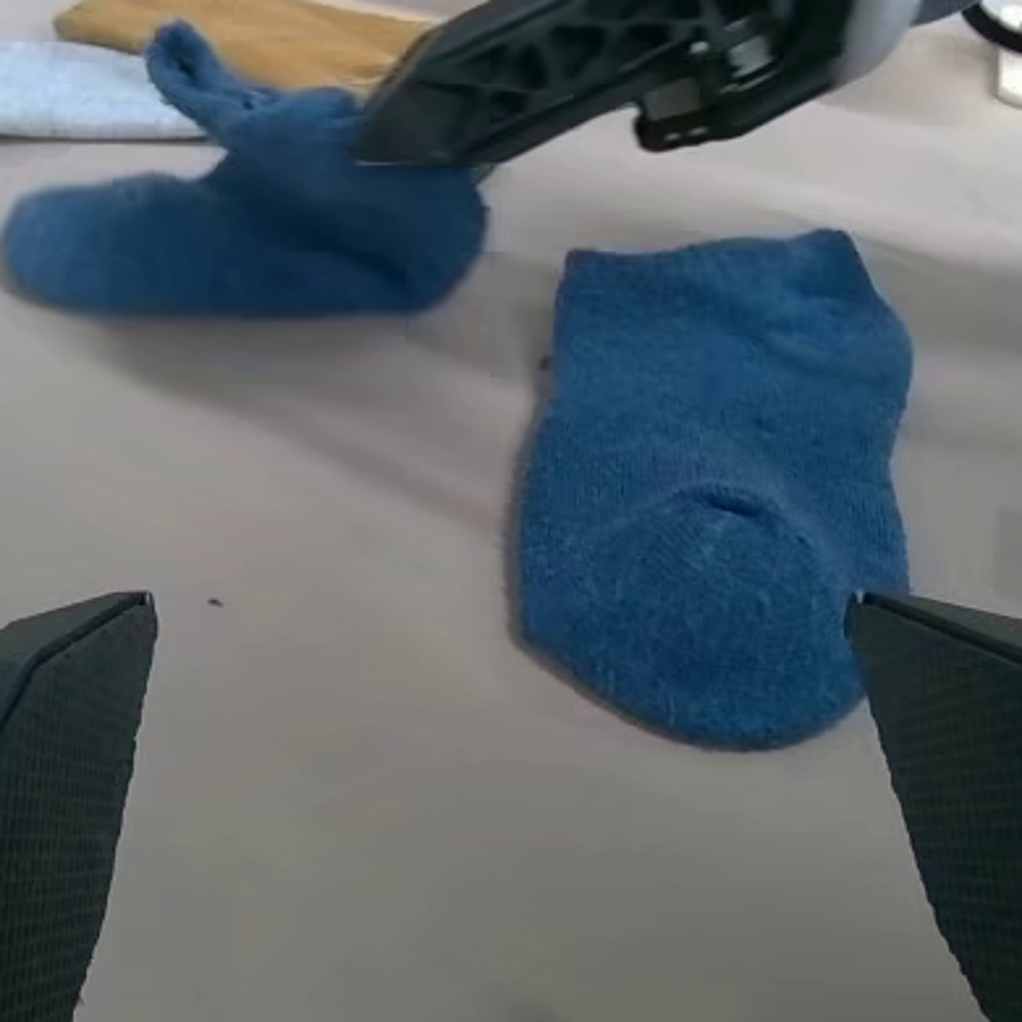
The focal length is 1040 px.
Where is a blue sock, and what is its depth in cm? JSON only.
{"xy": [711, 512], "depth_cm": 17.7}
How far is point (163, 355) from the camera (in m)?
0.231
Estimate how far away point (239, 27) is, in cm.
36.9
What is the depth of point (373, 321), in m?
0.249
